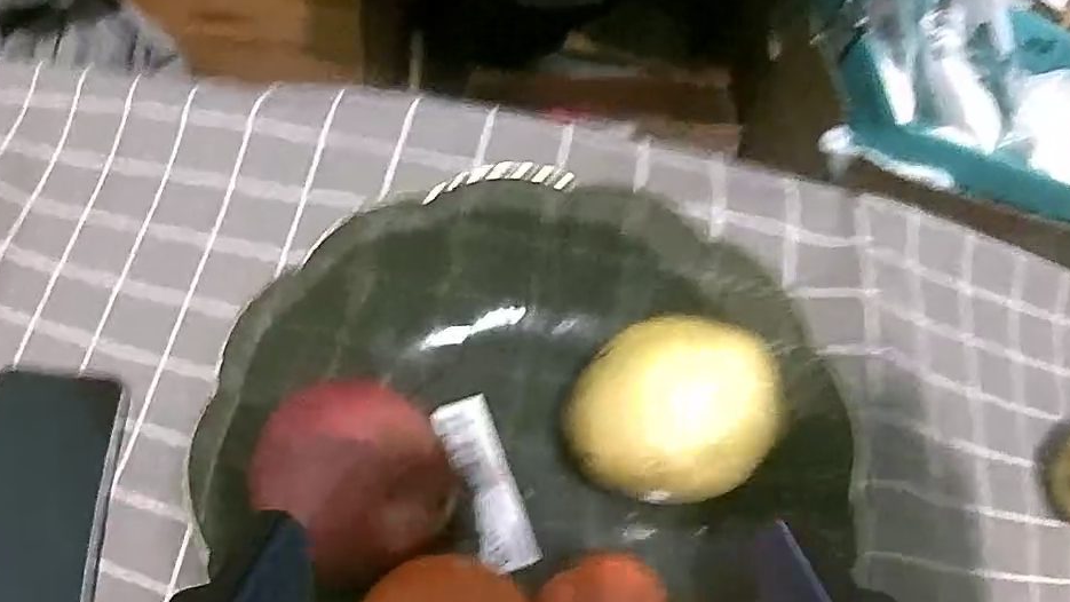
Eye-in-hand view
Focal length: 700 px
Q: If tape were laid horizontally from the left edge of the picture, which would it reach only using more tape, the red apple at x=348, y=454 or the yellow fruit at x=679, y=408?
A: the yellow fruit
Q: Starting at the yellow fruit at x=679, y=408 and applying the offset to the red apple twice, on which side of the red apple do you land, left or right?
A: left
